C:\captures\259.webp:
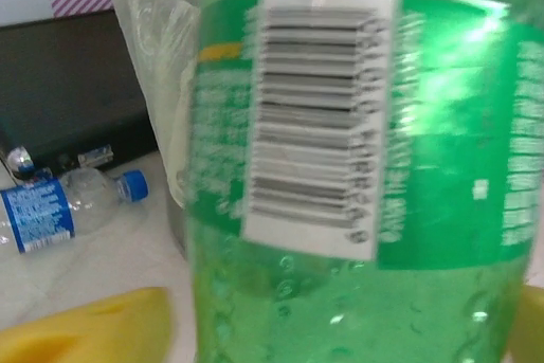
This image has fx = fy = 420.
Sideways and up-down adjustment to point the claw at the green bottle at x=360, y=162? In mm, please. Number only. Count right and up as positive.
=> +4, +42
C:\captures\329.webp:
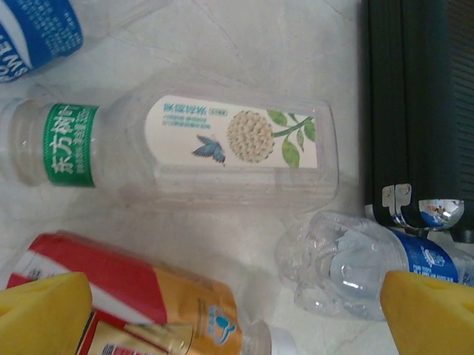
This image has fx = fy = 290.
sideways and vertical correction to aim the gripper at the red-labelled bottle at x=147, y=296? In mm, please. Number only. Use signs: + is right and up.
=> -34, -18
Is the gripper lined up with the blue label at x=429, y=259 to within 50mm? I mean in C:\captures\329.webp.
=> no
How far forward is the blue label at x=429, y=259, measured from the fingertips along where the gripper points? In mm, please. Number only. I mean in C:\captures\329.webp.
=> 56
